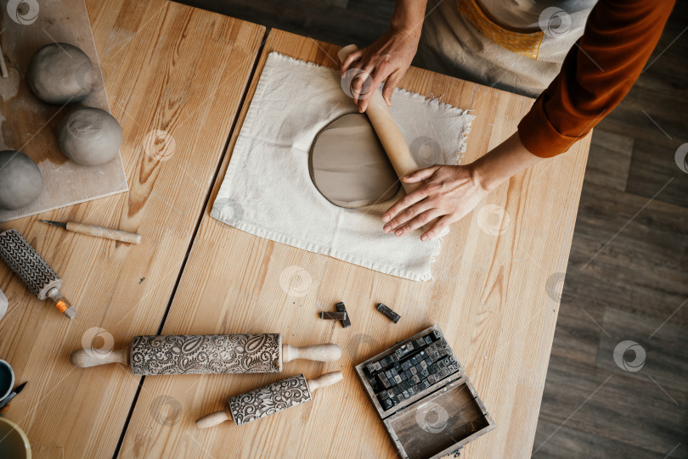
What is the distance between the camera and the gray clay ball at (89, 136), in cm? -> 80 cm
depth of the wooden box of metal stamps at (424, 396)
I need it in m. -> 0.81 m
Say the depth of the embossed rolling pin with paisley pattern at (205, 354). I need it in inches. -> 30 in
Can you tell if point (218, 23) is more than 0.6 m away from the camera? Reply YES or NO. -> YES
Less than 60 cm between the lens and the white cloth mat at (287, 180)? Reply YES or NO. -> NO
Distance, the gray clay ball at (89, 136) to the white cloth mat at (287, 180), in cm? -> 31 cm
